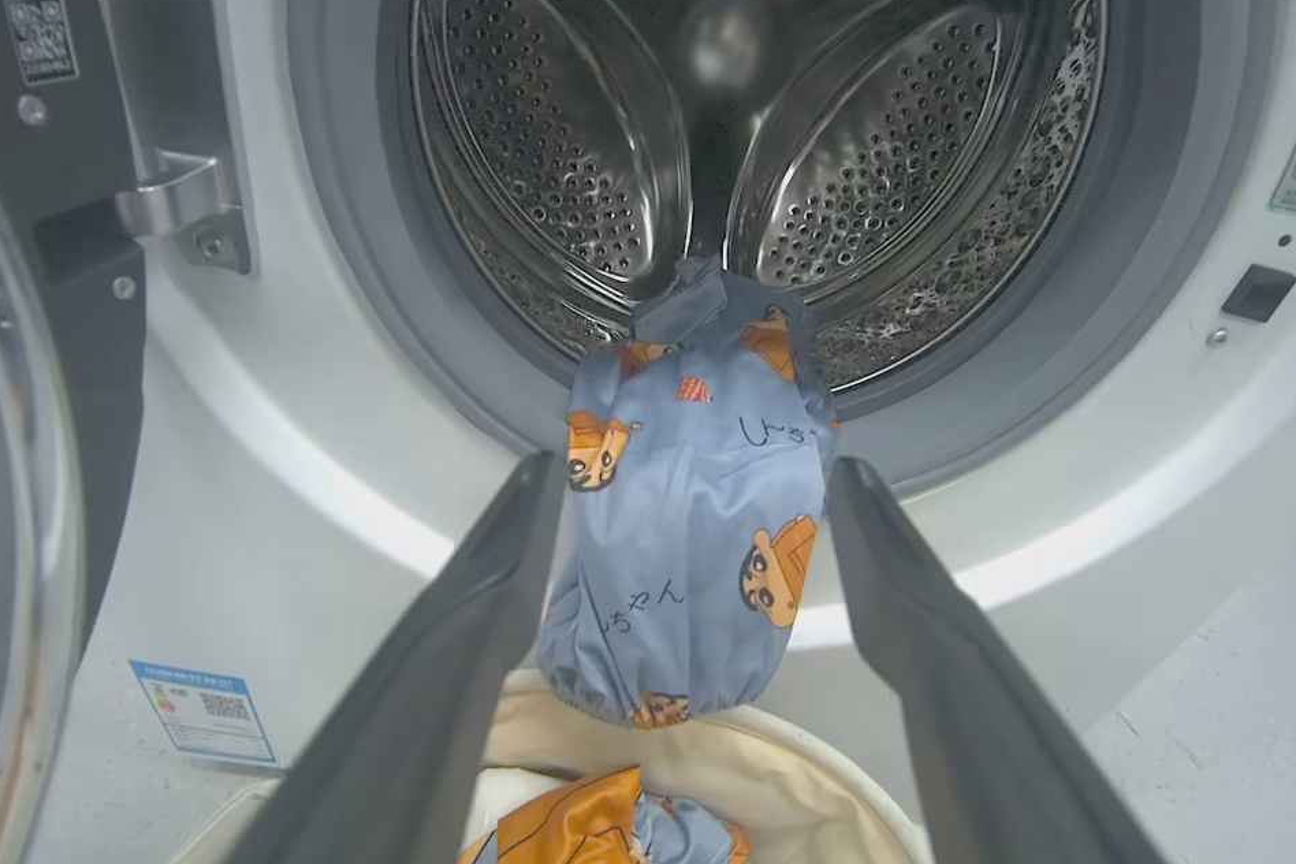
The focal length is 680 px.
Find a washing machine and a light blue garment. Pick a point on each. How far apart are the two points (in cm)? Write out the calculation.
Washing machine: pixel (1150, 172), depth ≈ 25.0 cm
Light blue garment: pixel (700, 405), depth ≈ 32.8 cm
Gap across the image ≈ 19.3 cm
Depth gap = 32.8 - 25.0 = 7.8 cm
Total distance = sqrt(gap across the image^2 + depth gap^2) = sqrt(19.3^2 + 7.8^2) = 20.8 cm
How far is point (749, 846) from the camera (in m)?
0.385
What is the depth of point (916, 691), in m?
0.074
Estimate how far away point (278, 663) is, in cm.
37.5
